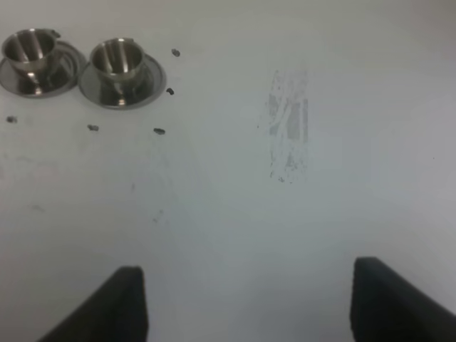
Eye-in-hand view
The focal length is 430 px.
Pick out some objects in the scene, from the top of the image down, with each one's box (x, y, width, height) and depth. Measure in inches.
- metal cup: [2, 28, 59, 55]; 19.7 in
- metal cup: [90, 38, 55, 57]; 19.3 in
- metal saucer: [0, 41, 86, 57]; 20.2 in
- metal saucer: [79, 55, 86, 55]; 19.2 in

